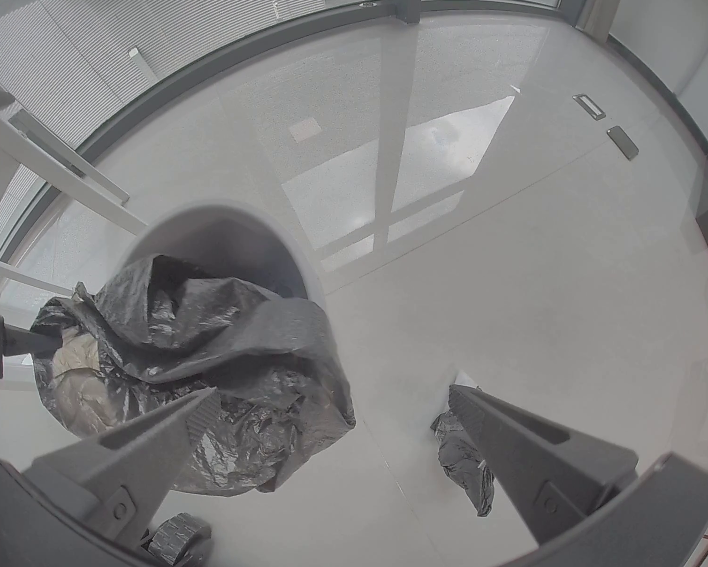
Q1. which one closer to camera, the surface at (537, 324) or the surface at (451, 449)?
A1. the surface at (451, 449)

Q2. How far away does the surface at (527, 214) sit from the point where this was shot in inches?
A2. around 17 in

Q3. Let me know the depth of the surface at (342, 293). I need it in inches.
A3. around 16 in

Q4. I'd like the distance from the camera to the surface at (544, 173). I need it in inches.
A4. around 18 in

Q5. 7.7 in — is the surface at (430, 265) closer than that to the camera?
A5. no

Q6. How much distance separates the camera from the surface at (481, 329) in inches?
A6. around 15 in

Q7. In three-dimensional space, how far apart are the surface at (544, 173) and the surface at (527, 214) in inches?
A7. around 6 in

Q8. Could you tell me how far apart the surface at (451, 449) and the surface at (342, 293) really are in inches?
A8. around 11 in

